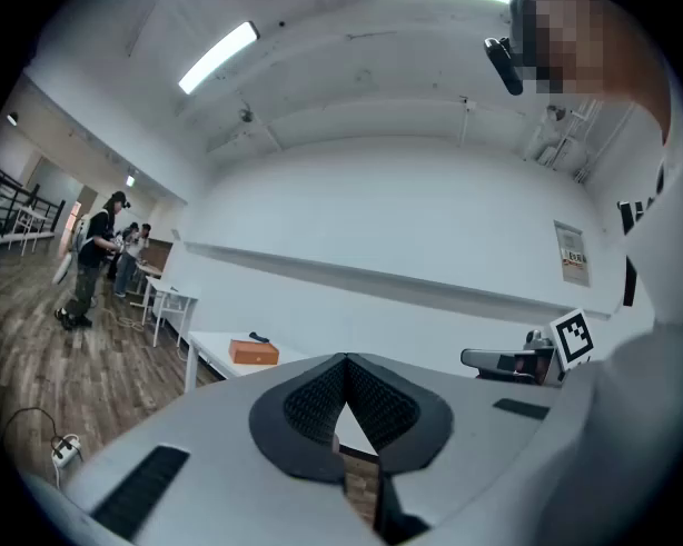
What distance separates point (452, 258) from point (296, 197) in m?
1.521

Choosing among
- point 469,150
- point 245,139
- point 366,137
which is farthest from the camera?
point 245,139

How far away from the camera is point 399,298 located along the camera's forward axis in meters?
1.225

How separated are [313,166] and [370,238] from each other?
1178 mm

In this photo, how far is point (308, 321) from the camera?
54.20 inches

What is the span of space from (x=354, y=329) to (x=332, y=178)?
56.53 inches

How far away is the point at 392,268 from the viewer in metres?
1.141

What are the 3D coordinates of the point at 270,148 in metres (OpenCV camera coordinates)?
(-1.050, -1.838, 2.038)

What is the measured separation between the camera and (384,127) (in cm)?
147.4

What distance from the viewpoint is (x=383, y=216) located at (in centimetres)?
127.6

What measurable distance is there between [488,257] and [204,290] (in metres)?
3.059

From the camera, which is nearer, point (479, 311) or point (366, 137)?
point (479, 311)

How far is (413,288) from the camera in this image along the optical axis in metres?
1.216

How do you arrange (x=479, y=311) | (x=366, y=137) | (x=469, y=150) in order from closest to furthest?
(x=479, y=311)
(x=469, y=150)
(x=366, y=137)

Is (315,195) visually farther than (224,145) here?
No

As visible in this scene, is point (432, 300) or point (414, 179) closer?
point (432, 300)

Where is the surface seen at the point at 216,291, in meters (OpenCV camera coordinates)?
(-1.551, 0.236, 1.805)

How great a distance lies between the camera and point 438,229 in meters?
1.125

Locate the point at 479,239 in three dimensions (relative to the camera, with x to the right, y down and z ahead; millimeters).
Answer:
(1025, -248, 1017)

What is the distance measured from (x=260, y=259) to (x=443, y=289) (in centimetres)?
176.0

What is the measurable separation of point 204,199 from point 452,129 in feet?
12.234

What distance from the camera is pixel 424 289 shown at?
1.190 m

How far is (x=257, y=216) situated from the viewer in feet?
5.584
